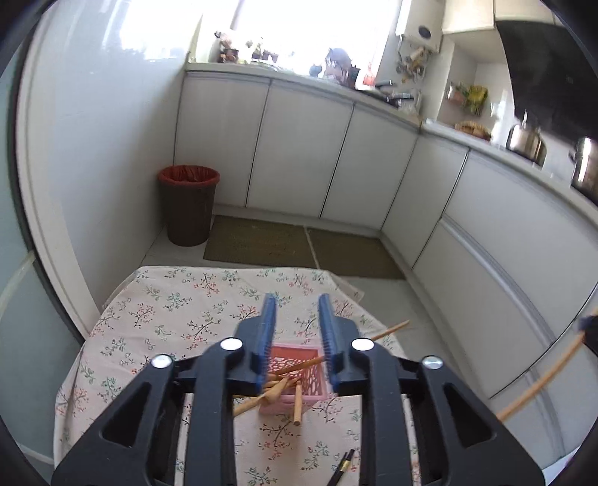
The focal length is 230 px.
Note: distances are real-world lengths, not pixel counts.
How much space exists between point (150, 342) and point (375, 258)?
3.749 feet

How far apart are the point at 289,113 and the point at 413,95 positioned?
1.051m

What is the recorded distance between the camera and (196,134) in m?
0.907

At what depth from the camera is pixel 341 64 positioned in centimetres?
108.5

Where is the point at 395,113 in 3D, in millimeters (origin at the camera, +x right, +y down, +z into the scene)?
(481, -658, 945)

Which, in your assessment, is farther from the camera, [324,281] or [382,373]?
[324,281]

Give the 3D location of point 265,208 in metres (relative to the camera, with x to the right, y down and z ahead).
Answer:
(-0.177, -0.190, 1.194)

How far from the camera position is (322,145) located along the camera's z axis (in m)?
1.028

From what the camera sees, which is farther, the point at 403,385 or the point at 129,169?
the point at 129,169

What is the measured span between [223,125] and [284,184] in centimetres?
42.4

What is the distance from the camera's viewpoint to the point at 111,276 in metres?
0.529

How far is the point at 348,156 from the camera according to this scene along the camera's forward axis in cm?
107.3

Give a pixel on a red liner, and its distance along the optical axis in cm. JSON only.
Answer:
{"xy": [188, 175], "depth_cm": 93.6}

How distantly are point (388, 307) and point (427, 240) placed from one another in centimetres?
36.0

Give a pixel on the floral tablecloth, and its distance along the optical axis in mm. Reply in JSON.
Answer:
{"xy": [179, 318], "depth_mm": 363}

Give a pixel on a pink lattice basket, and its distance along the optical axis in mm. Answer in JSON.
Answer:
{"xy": [316, 391], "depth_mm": 238}

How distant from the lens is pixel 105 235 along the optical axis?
0.483 meters

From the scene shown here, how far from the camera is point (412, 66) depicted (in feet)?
3.817

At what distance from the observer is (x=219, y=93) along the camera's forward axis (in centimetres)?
81.5
